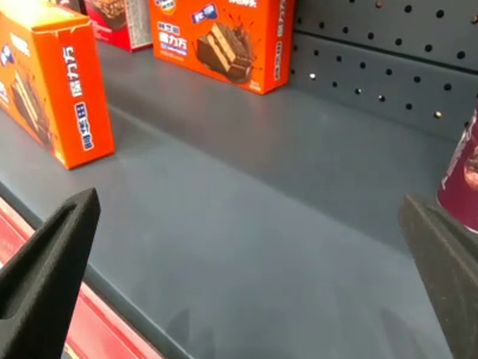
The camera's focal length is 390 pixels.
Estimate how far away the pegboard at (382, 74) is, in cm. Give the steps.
True size ≈ 5.5 cm
Edges: (371, 110), (389, 55)
Apparent size = √((389 - 371)² + (110 - 55)²) = 58 px
Depth = focal length · true size / apparent size = 390 · 5.5 / 58 = 37.0 cm
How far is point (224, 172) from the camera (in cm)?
29.9
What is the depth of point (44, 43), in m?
0.259
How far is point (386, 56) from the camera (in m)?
0.381
